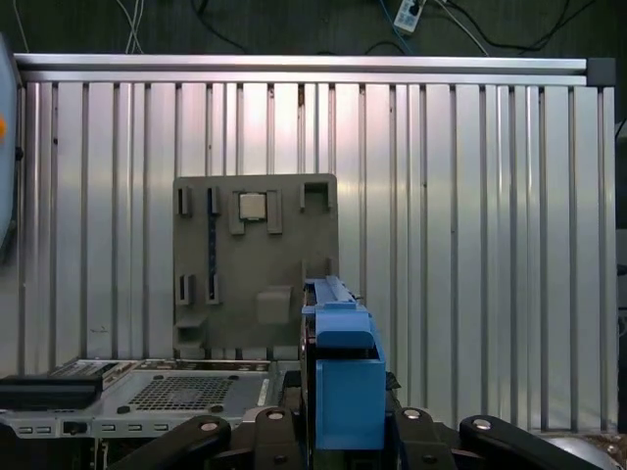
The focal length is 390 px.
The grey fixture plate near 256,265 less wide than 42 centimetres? yep
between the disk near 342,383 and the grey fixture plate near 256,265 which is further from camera grey fixture plate
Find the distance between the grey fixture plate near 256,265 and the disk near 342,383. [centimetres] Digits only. 38.7
